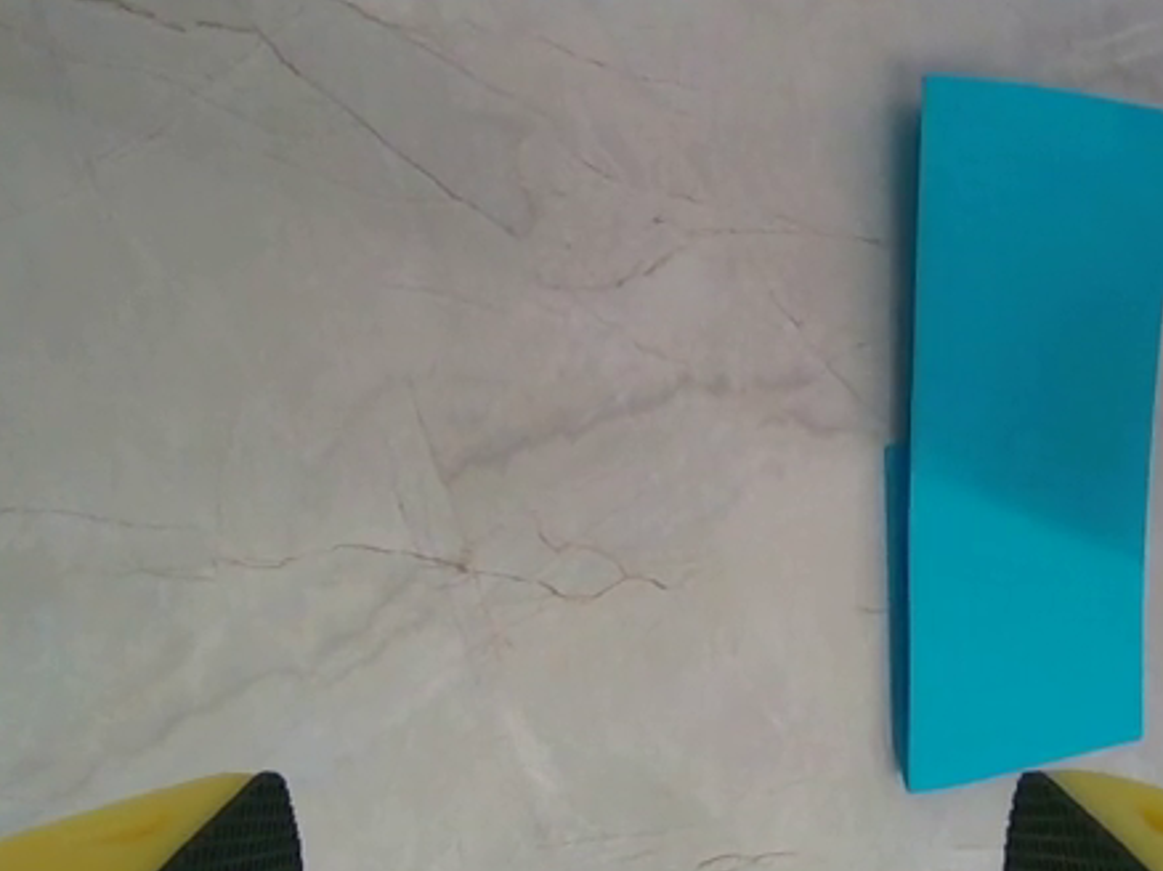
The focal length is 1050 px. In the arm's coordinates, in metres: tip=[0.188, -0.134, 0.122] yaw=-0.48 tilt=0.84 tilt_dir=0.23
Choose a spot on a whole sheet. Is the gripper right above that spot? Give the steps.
Whole sheet: at (1028, 431)
Where the gripper would land: (232, 667)
Offset right in the image: about 0.234 m
Offset up in the image: about 0.046 m
Image right, in the arm's axes = (cos(yaw), sin(yaw)) = (cos(-0.48), sin(-0.48)) = (0.887, -0.462)
Image up, in the arm's axes = (-sin(yaw), cos(yaw)) = (0.462, 0.887)
Move = offset right * image right + offset up * image up = 0.234 * (0.887, -0.462) + 0.046 * (0.462, 0.887) = (0.229, -0.067) m
New position = tip + move = (0.188, -0.134) + (0.229, -0.067) = (0.417, -0.201) m
Distance to move = sqrt(0.229^2 + (-0.067)^2) = 0.239 m
Lined up (within 0.02 m)? 0.239 >= 0.02, so no
